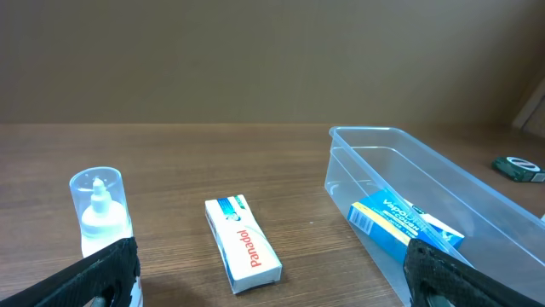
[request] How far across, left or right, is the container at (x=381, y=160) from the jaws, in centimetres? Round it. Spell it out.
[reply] Right by seventeen centimetres.
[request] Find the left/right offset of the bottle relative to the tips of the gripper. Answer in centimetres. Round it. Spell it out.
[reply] Left by twelve centimetres.
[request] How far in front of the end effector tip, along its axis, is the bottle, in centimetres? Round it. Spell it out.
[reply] Eight centimetres.
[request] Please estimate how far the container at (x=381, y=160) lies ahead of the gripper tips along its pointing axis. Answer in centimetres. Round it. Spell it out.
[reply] Thirty-three centimetres.
